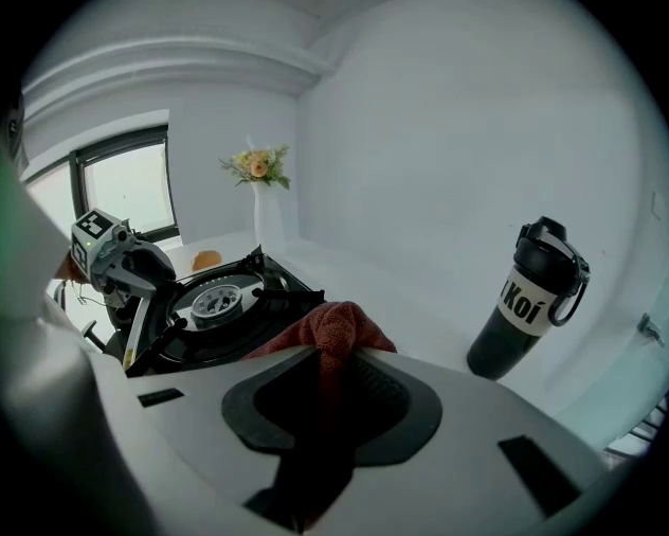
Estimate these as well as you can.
So how much further back is the surface at x=273, y=219 than the dark red cloth at pixel x=332, y=324, then in inches? 14.7
20 inches — is the surface at x=385, y=123 closer than that to the camera? no
need distance the dark red cloth at pixel x=332, y=324 to the surface at x=191, y=298
In inches, please. 8.6
Is the surface at x=356, y=343 nearer to the camera than the surface at x=390, y=158, or the other way round? surface at x=356, y=343
